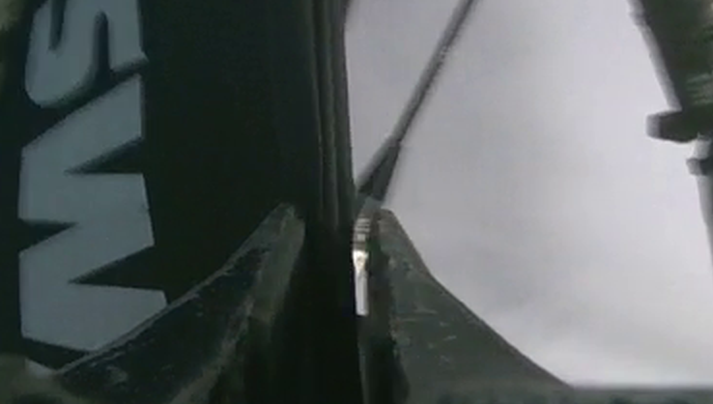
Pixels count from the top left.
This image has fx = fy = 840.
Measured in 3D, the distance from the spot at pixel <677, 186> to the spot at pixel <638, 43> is 15 centimetres.
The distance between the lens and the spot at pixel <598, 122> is 83 centimetres.
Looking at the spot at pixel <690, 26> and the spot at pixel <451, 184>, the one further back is the spot at pixel <451, 184>.
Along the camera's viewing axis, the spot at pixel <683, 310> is 88 centimetres out.
